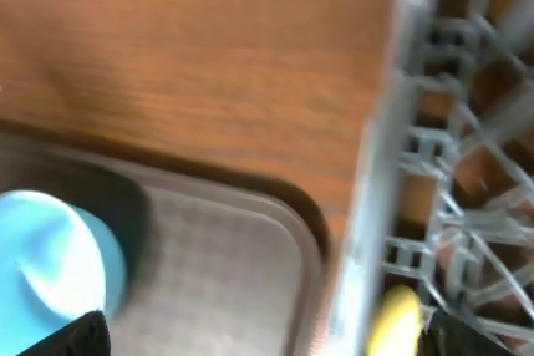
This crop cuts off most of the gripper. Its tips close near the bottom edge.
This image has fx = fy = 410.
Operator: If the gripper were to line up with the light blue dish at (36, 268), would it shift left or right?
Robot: left
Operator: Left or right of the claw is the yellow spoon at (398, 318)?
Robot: right
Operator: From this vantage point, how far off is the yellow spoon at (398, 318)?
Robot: approx. 22.1 centimeters
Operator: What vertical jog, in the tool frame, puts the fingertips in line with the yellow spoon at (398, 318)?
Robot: 8.0 centimeters down
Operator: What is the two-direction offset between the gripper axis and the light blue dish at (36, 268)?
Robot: 17.7 centimeters to the left; 10.9 centimeters down
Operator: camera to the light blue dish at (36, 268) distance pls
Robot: approx. 31.4 centimeters
